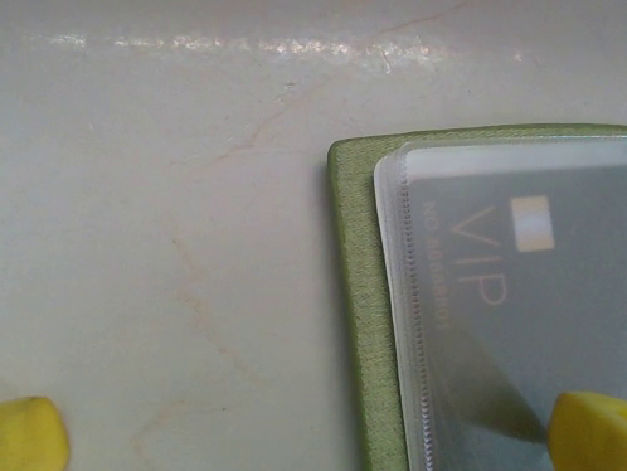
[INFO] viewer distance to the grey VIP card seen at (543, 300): 11 cm
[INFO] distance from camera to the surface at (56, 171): 10 cm
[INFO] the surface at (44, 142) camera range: 10 cm
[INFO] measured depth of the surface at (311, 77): 11 cm
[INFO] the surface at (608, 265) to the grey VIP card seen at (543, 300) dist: 2 cm
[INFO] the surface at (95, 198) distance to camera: 10 cm
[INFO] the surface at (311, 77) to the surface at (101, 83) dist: 5 cm
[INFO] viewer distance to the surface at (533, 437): 10 cm
